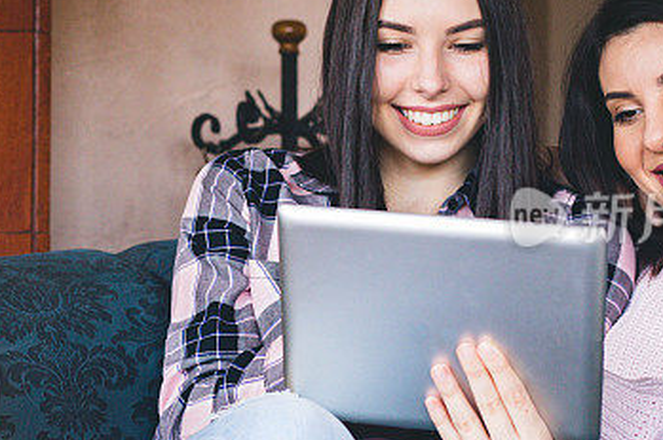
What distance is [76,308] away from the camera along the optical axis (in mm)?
1624

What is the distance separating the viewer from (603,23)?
65.8 inches

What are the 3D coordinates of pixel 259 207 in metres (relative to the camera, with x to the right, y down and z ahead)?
(-0.08, -0.01, 1.69)

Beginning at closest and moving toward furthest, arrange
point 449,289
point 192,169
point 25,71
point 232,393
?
point 449,289, point 232,393, point 25,71, point 192,169

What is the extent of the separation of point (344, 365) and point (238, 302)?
1.19 ft

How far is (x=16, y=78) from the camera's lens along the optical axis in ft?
8.19

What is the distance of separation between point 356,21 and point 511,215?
0.85 ft

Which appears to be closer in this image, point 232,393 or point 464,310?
point 464,310

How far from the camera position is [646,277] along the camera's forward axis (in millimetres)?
1613

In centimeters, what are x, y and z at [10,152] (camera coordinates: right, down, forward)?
(-50, -10, 248)

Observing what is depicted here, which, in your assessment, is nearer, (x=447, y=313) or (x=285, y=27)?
(x=447, y=313)

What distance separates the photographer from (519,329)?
4.07 ft

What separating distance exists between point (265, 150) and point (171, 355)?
0.95ft

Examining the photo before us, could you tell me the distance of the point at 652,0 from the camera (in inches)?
63.8

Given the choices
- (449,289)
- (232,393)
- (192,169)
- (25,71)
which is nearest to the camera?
(449,289)

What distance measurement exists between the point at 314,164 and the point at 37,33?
90 cm

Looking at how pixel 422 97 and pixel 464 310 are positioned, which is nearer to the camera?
pixel 464 310

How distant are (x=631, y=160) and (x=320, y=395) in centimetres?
49

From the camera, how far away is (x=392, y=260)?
4.01 ft

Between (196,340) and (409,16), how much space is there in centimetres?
41

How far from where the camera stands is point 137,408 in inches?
64.1

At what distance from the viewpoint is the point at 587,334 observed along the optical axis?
123cm

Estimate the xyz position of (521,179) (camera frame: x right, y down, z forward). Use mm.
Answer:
(194, -42, 1696)
